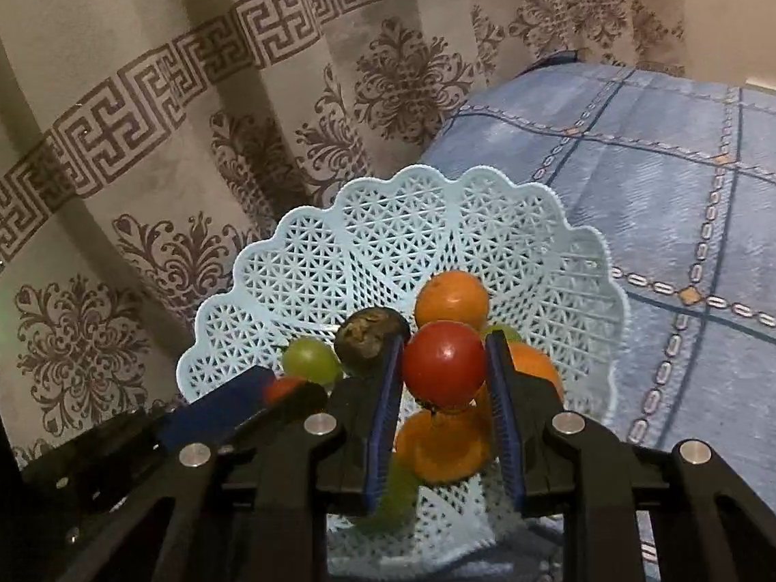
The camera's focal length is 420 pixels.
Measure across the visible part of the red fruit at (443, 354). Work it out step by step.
Actual size ≈ 2.6 cm
Edge pixels: (443, 321), (443, 410)
Apparent size = 410 − 321 = 89 px
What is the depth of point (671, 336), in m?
0.19
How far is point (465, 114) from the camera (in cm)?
38.7
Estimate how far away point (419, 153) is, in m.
0.45
